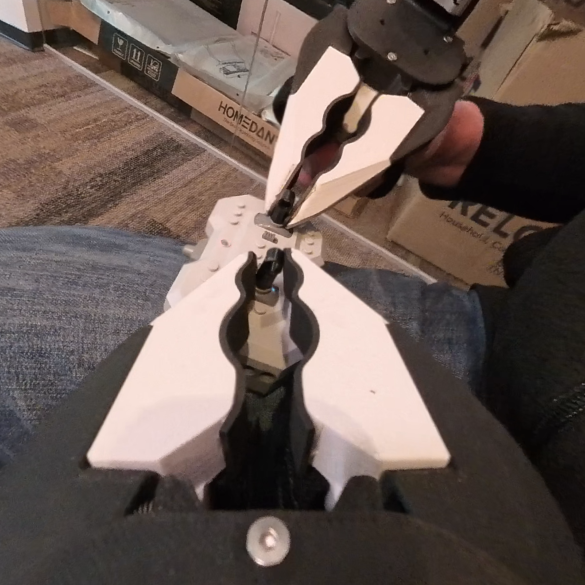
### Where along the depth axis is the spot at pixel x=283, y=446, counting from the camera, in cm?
About 14.1 cm.

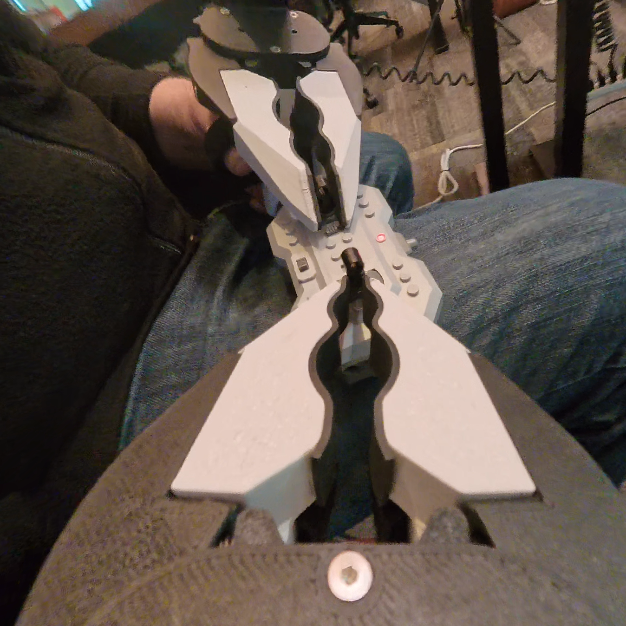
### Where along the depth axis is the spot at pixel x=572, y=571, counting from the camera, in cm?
About 4.9 cm.

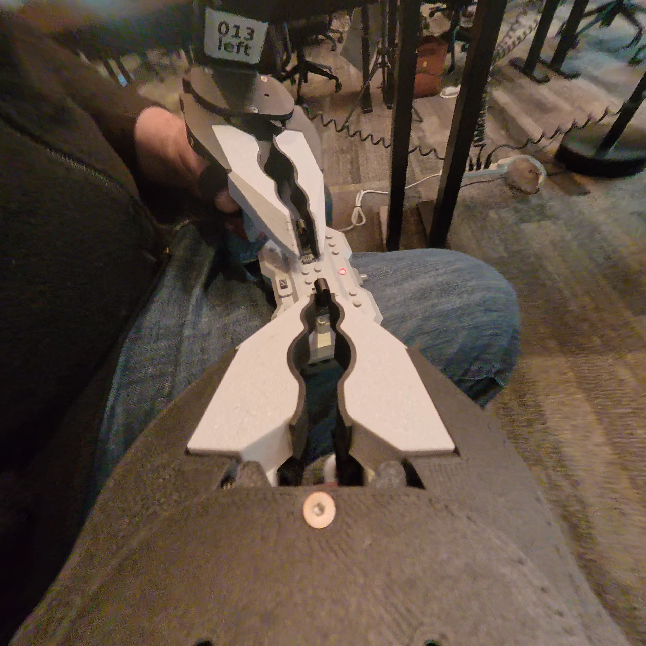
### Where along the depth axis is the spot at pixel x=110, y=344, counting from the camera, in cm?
About 17.0 cm.

